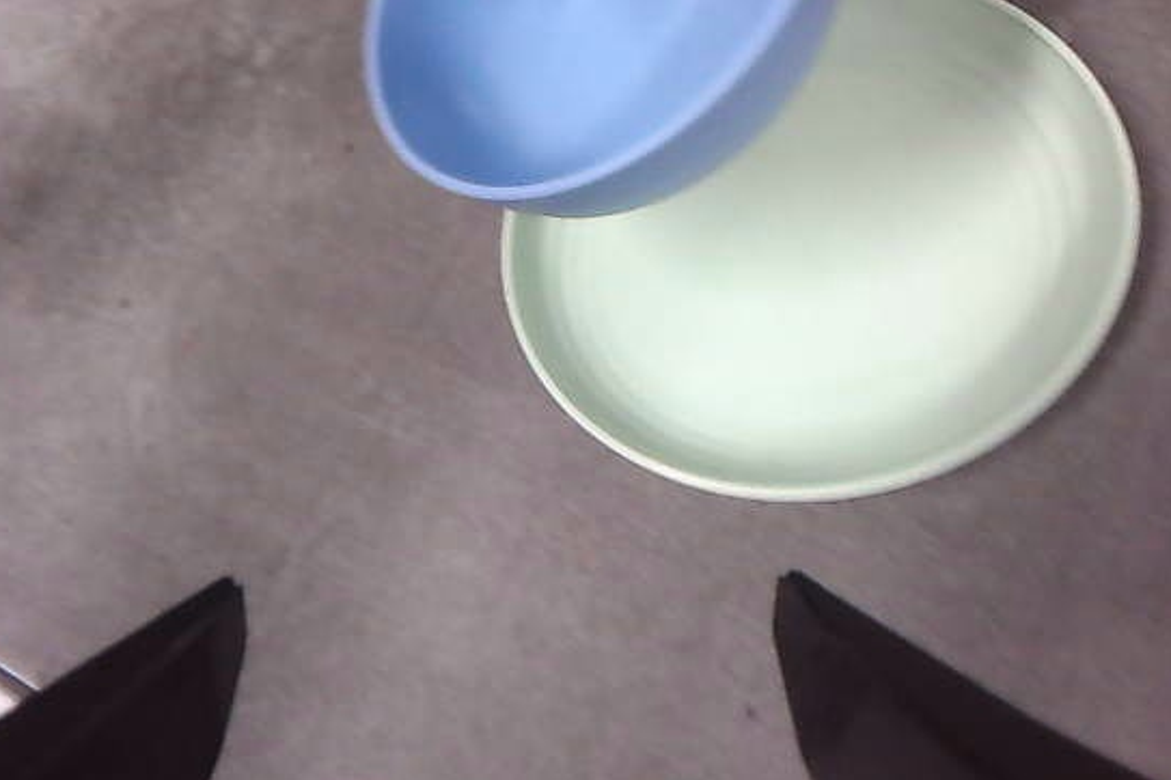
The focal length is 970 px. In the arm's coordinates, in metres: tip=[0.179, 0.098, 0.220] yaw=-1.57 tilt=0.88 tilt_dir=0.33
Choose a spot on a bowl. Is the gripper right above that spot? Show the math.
Bowl: at (589, 20)
Going straight down, the gripper lands at: (744, 745)
Error right in the image: about -0.015 m
Error up in the image: about 0.203 m
Image right, in the arm's axes = (cos(yaw), sin(yaw)) = (cos(-1.57), sin(-1.57)) = (0.001, -1.000)
Image up, in the arm's axes = (-sin(yaw), cos(yaw)) = (1.000, 0.001)
Move = error right * image right + error up * image up = -0.015 * (0.001, -1.000) + 0.203 * (1.000, 0.001) = (0.203, 0.015) m
Target = tip + move = (0.179, 0.098) + (0.203, 0.015) = (0.382, 0.113) m
Distance to move = sqrt(0.203^2 + 0.015^2) = 0.204 m
Lined up (within 0.02 m)? 0.204 >= 0.02, so no
